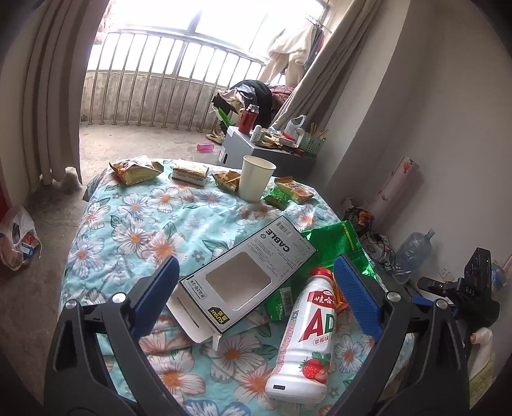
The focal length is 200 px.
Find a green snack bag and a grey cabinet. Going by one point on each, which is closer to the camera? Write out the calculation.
Green snack bag: pixel (332, 243), depth ≈ 33.5 cm
Grey cabinet: pixel (256, 150), depth ≈ 104.1 cm
Compare the depths: 33.5 < 104.1
Closer: green snack bag
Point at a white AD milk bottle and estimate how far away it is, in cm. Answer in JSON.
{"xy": [307, 339], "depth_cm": 16.8}
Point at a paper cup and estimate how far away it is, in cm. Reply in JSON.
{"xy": [256, 179], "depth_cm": 39.4}
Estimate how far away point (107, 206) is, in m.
0.253
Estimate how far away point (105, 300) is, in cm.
15.3
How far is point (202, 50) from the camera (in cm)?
153.1
